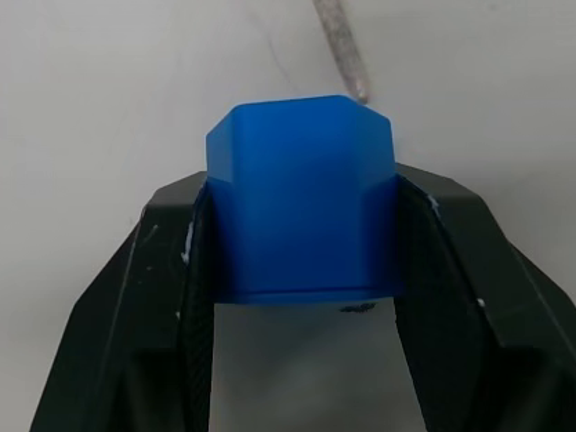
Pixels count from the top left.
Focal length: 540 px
In camera coordinates, the blue block has a depth of 3.1 inches.
Width-wise, the blue block comes in at 1.1 inches.
